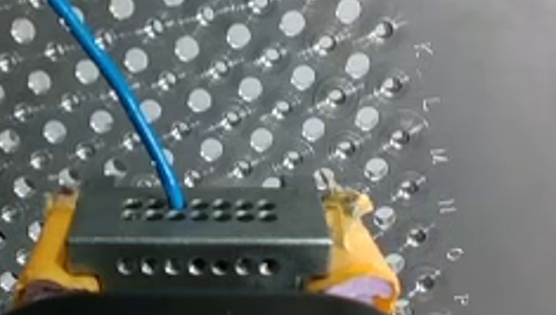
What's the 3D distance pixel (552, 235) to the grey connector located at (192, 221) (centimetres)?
20.1 cm
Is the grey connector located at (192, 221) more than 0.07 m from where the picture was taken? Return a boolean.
True
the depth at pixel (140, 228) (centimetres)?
11.6 cm
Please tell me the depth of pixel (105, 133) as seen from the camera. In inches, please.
10.8 in
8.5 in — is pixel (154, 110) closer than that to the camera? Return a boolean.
False
